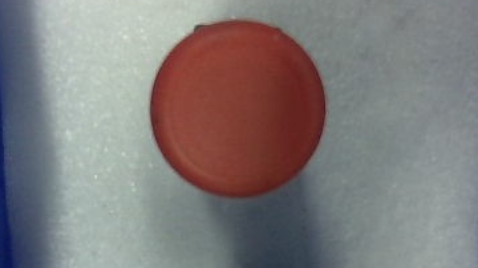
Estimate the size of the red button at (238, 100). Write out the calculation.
Actual size ≈ 3.9 cm
Edges: (238, 21), (238, 195)
Size in the image = 195 - 21 = 174 px
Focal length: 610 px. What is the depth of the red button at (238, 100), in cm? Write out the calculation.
Depth = focal length × actual size / size in the image = 610 × 3.9 / 174 = 13.7 cm
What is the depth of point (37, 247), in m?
0.220
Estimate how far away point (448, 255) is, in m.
0.220
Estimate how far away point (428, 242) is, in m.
0.220
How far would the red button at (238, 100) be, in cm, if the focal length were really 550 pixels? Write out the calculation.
Depth = focal length × actual size / size in the image = 550 × 3.9 / 174 = 12.3 cm
